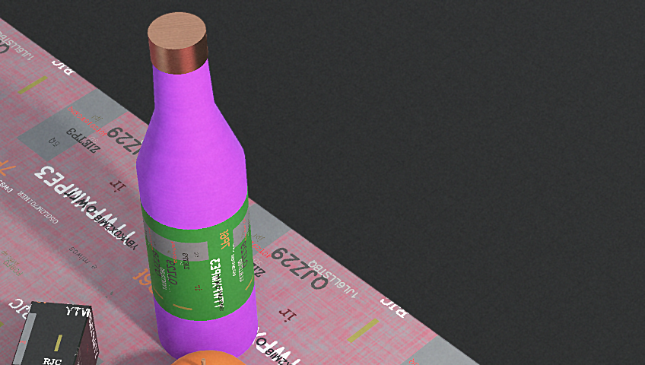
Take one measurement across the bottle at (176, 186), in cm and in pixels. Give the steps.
True size ≈ 5.9 cm
Edges: (139, 190), (246, 181)
Size in pixels = √((246 − 139)² + (190 − 181)²) = 107 px
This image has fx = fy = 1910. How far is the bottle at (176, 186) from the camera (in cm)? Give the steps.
Distance = focal length × true size ÷ size in pixels = 1910 × 5.9 ÷ 107 = 105.3 cm
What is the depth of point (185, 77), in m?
0.987
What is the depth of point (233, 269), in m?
1.077
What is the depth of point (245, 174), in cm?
105.1
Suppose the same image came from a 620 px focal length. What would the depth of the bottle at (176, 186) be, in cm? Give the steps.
Distance = focal length × true size ÷ size in pixels = 620 × 5.9 ÷ 107 = 34.2 cm
